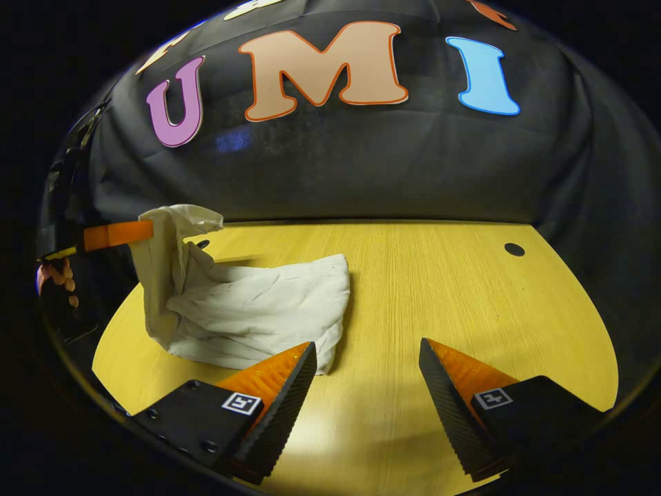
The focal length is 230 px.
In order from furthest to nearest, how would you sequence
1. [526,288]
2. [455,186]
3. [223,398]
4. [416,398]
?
[455,186] > [526,288] > [416,398] > [223,398]

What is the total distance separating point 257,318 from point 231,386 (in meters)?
0.242

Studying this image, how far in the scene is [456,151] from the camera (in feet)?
1.344

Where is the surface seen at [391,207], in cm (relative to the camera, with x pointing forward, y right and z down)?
(55.9, 15.9, -12.5)

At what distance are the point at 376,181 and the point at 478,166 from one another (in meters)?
0.267

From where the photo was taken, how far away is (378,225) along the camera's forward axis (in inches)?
23.18

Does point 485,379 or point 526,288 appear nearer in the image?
point 485,379

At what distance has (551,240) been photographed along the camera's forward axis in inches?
16.84

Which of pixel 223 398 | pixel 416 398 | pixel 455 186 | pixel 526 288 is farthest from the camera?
pixel 455 186

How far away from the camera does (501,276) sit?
0.334 meters

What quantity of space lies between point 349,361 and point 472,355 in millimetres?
175

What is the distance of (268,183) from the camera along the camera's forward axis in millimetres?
583

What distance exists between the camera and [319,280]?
0.366m

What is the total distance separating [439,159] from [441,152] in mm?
20

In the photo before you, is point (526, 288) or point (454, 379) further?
point (526, 288)

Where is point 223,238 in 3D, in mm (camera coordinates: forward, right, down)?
(691, -368, -37)

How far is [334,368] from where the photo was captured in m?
0.260

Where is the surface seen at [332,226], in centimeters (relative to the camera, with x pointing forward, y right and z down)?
(62.2, 0.6, -6.7)

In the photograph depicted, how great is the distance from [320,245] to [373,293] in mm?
223

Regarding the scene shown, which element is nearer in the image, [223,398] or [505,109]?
[223,398]

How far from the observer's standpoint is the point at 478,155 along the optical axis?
397 mm

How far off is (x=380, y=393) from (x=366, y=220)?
0.507 metres

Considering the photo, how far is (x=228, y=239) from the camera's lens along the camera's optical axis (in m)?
0.675
